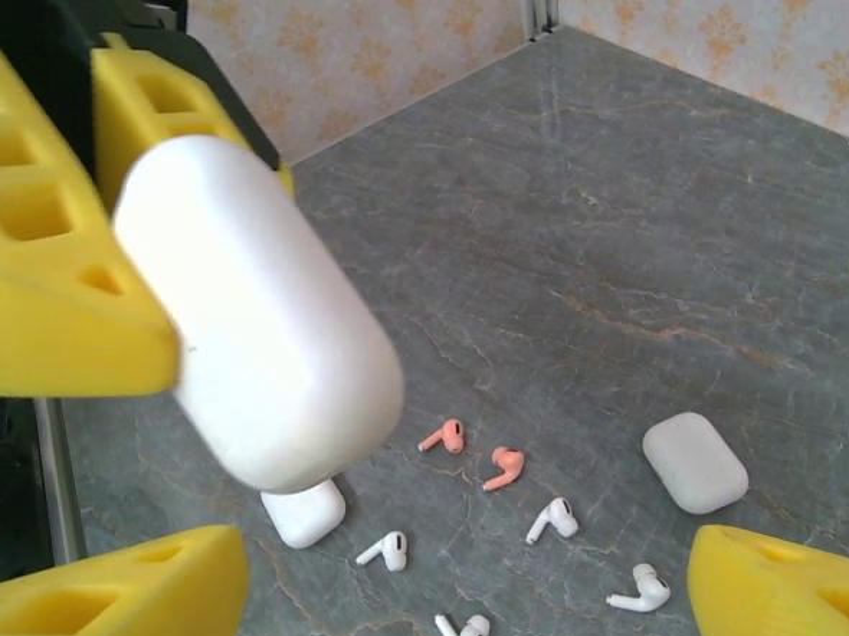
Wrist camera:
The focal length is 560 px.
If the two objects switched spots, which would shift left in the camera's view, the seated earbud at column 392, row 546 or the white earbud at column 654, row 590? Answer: the white earbud
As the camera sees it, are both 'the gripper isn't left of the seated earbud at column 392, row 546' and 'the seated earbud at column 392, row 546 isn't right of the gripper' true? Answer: yes
